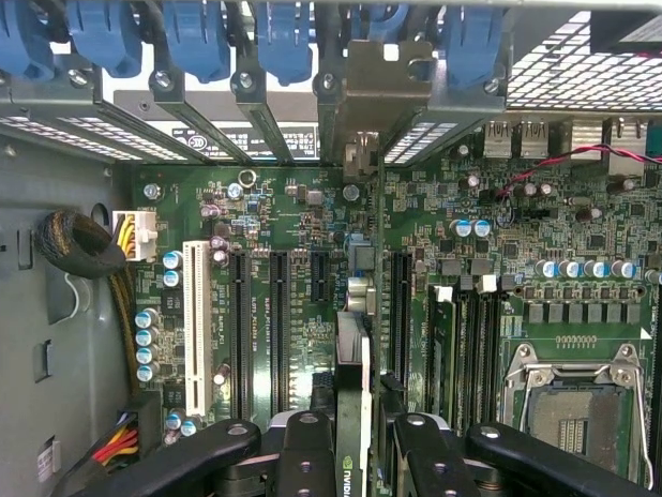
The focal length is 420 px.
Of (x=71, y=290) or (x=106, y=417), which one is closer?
(x=71, y=290)

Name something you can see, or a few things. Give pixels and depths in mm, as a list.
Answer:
- CPU socket [571, 405]: 221 mm
- gpu [352, 351]: 137 mm
- motherboard [261, 207]: 215 mm

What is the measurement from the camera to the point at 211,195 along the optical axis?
21.4cm

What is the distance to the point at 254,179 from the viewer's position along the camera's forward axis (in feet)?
0.702

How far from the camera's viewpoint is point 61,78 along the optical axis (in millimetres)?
102

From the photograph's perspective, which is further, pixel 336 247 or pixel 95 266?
pixel 336 247

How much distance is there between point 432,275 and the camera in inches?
8.55

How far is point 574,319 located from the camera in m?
0.219

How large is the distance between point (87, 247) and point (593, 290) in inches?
9.48

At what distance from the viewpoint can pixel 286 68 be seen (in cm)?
9.6

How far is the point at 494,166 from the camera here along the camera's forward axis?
212 millimetres

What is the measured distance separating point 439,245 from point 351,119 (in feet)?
0.381

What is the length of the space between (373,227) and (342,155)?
4.7 centimetres

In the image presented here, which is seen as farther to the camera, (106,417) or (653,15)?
(106,417)

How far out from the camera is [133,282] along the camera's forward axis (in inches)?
8.40

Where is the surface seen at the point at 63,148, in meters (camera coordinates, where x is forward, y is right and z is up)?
(0.160, -0.101, 0.038)

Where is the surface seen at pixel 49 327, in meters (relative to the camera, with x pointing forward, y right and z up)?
(0.162, -0.109, -0.030)
